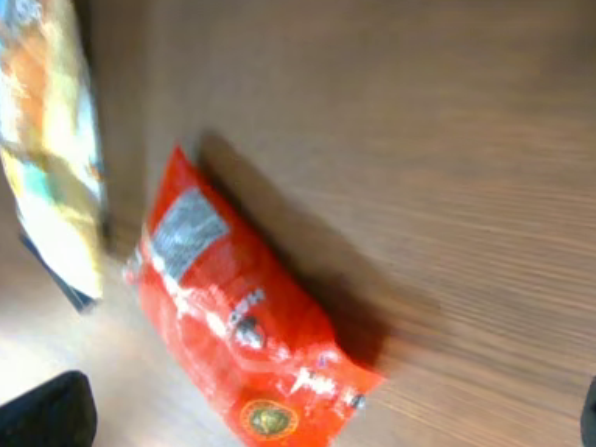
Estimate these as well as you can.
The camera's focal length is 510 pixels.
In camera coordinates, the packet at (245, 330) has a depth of 24.0 cm.
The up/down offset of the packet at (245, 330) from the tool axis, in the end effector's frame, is 7.9 cm down.
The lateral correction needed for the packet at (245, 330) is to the left.
